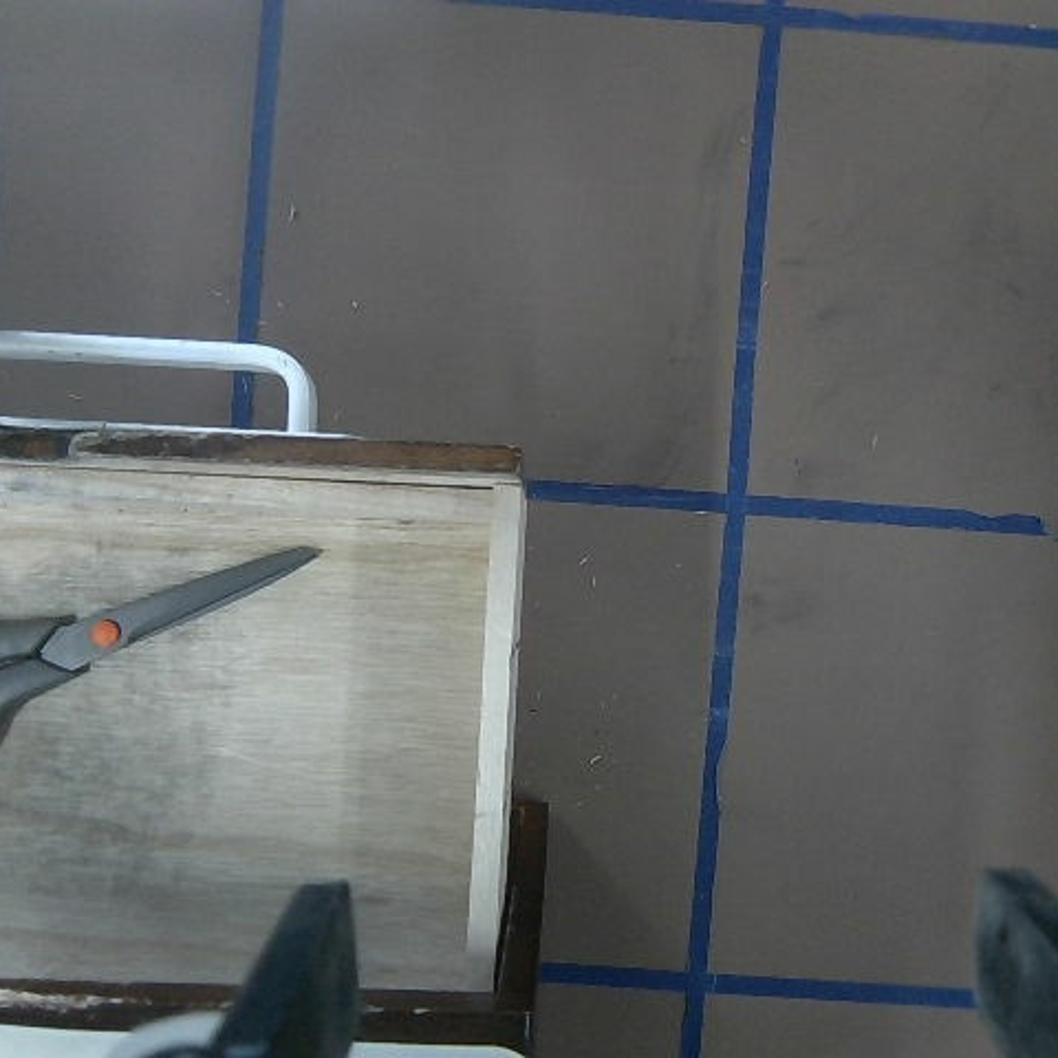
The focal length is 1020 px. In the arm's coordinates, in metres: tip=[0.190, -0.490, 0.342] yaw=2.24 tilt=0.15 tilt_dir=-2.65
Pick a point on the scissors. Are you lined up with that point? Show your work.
Scissors: pixel (12, 662)
Where the gripper would land: (596, 679)
Error right in the picture ≈ -0.216 m
Error up in the picture ≈ 0.023 m
Picture right, in the arm's axes = (cos(yaw), sin(yaw)) = (cos(2.24), sin(2.24)) = (-0.620, 0.784)
Picture up, in the arm's axes = (-sin(yaw), cos(yaw)) = (-0.784, -0.620)
Move = error right × picture right + error up × picture up = -0.216 × (-0.620, 0.784) + 0.023 × (-0.784, -0.620) = (0.116, -0.184) m
New position = tip + move = (0.190, -0.490) + (0.116, -0.184) = (0.306, -0.674) m
Length of the move = √(0.116² + (-0.184)²) = 0.218 m
Lined up (within 0.02 m)? 0.218 ≥ 0.02, so no
